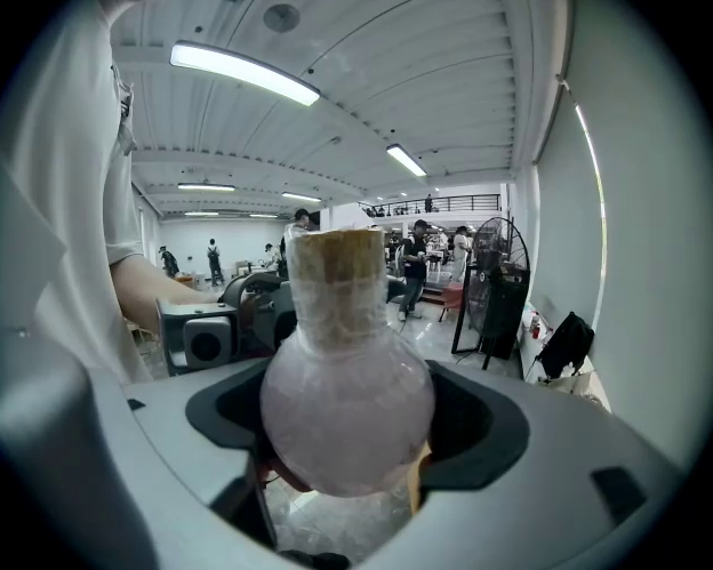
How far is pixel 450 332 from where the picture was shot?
251.6 centimetres

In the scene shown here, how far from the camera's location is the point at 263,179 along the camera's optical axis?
3551 millimetres

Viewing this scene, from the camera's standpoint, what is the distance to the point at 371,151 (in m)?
2.658

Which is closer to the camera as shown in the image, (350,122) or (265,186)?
(350,122)

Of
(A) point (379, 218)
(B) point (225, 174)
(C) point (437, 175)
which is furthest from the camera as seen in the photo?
(A) point (379, 218)

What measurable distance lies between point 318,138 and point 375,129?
0.913 m

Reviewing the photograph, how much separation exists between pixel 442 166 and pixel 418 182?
952mm

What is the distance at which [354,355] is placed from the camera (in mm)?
78

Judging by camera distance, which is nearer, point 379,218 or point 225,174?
point 225,174

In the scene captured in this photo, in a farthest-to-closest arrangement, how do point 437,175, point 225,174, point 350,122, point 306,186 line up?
point 306,186 > point 437,175 > point 225,174 > point 350,122

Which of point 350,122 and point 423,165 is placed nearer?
point 350,122

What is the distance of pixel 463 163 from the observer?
280.1cm

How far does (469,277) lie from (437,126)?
7.030 feet

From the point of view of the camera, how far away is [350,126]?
1819mm

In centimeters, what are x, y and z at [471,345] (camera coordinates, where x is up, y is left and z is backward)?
(-82.8, -155.2, -204.4)

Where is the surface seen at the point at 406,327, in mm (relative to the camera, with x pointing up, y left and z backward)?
(-719, -841, -2840)

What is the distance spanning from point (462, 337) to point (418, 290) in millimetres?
1247

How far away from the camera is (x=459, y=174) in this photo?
3.254m

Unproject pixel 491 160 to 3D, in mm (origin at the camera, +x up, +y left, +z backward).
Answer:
(2400, -2666, -2401)

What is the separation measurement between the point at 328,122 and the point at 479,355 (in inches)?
145.16

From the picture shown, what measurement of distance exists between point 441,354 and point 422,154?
340.0cm

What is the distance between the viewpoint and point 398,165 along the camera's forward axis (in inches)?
124.75

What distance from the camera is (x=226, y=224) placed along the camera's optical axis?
515.7 centimetres
